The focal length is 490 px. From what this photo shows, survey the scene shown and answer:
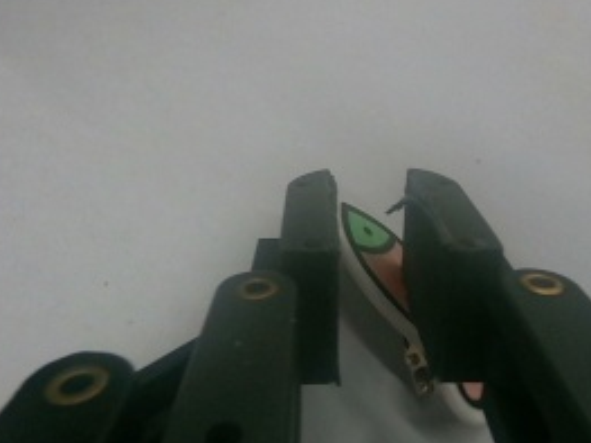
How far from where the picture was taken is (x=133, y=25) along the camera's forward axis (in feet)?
0.488

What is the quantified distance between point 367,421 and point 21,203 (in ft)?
0.302

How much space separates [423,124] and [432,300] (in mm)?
76

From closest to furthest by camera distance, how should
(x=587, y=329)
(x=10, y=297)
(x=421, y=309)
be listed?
(x=587, y=329) < (x=421, y=309) < (x=10, y=297)

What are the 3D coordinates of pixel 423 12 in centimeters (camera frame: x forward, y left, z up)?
(16.6, -4.5, 7.3)

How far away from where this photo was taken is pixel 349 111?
0.141m

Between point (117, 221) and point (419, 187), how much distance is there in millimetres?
70

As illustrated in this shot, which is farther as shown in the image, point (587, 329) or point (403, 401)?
point (403, 401)

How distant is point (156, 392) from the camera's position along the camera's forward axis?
64 mm

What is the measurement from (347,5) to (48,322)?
13.0 cm

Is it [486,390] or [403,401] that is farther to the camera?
[403,401]

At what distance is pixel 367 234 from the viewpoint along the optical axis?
10.2 cm

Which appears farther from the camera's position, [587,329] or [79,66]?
[79,66]

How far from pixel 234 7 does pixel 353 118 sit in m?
0.055

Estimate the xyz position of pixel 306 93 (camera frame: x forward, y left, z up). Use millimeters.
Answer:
(143, -4, 37)

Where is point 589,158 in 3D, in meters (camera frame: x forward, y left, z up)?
(0.142, -0.090, 0.019)

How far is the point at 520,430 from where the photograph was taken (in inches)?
2.57

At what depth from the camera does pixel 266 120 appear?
13.6 centimetres

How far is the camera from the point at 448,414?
4.04 inches

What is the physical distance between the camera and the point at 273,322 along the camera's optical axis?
6.5 centimetres

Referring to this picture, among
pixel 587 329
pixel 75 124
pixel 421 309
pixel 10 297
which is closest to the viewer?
pixel 587 329

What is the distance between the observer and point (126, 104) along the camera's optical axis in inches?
5.29

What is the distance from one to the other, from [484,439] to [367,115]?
0.089m
